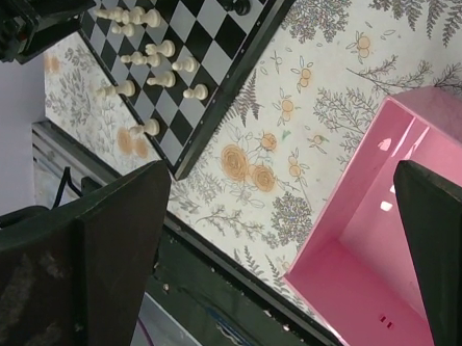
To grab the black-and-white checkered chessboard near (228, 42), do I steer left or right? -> Left
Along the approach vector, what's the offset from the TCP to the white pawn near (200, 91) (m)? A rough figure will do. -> 0.21 m
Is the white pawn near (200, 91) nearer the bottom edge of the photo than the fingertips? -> No
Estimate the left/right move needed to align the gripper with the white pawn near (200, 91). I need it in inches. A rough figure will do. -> 3 in left
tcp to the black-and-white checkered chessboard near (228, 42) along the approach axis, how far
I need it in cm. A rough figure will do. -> 22 cm
